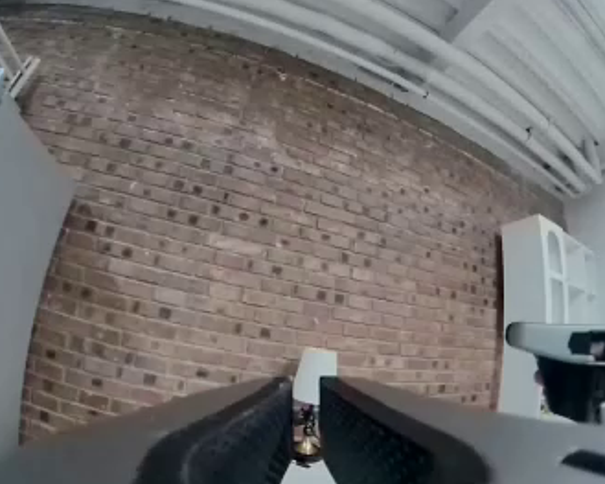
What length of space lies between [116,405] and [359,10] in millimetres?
1897

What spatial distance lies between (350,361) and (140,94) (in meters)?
1.44

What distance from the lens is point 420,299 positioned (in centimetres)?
124.1

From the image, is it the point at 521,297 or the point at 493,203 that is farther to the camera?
the point at 493,203

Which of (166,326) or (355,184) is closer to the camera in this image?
(166,326)

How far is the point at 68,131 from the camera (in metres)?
0.88

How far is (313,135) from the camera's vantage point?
1253 millimetres

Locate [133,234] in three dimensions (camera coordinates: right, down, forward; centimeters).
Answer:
(-60.9, -2.5, 90.4)

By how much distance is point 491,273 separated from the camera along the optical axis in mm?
1463

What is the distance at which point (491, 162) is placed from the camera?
174.8 cm

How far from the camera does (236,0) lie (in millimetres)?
1018

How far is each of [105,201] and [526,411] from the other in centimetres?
214.2

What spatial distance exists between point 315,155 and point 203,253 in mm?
658

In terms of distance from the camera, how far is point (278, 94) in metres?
1.25

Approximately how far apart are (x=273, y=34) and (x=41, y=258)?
147.7 cm

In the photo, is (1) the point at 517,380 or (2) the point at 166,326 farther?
(1) the point at 517,380

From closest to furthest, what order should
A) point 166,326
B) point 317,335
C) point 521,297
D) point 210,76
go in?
point 166,326, point 317,335, point 210,76, point 521,297

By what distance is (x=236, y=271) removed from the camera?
1.00 m

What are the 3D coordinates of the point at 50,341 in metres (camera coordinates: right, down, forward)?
(-0.862, 0.347, 0.724)

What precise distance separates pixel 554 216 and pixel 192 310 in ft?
9.40

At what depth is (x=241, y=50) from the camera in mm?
1243

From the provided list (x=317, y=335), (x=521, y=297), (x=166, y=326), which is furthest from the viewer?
(x=521, y=297)

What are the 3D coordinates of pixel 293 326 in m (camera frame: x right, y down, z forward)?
(-0.035, 0.322, 1.024)
